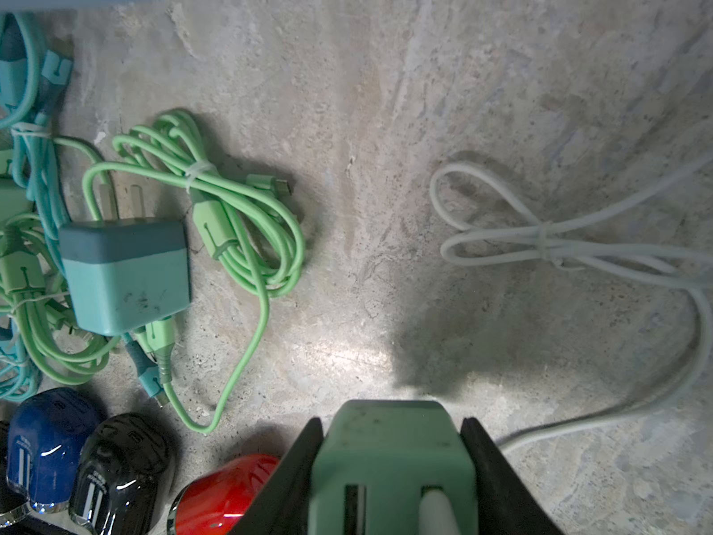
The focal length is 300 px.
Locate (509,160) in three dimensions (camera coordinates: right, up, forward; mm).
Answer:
(57, 37, 106)

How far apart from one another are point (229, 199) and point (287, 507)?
0.109 metres

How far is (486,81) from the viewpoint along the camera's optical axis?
10.5 cm

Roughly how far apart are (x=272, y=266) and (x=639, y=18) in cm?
16.1

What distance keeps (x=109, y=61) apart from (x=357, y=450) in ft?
0.707

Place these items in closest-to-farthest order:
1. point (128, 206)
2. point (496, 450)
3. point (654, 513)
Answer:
point (496, 450), point (654, 513), point (128, 206)

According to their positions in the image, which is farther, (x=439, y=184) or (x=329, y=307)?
(x=329, y=307)

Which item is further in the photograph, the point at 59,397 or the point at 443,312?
the point at 59,397

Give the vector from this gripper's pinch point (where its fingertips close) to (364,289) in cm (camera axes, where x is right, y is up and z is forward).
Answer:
(-0.6, 4.0, 4.2)

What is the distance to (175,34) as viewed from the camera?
0.152m

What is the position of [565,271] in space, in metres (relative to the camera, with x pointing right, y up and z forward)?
(0.079, -0.002, 0.105)

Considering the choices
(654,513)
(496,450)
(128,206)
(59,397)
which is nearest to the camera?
(496,450)

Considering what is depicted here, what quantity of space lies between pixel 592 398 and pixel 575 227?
63mm

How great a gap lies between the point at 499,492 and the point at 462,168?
3.77 inches

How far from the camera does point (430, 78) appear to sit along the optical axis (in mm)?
112

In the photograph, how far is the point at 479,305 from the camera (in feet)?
0.390

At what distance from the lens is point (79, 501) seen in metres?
0.192

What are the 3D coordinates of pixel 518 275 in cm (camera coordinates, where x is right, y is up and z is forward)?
(6.4, -0.3, 11.1)

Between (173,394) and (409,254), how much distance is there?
0.509ft

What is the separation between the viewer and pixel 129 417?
200 millimetres

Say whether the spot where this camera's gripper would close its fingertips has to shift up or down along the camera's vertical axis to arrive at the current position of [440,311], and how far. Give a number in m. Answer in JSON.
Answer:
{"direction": "up", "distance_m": 0.032}

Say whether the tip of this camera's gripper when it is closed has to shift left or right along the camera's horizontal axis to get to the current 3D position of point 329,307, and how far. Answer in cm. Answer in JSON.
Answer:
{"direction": "left", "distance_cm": 2.2}

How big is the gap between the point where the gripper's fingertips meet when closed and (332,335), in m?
0.060

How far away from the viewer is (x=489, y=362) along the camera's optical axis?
121 millimetres

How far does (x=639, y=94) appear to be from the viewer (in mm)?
88

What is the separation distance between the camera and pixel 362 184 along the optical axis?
0.129 m
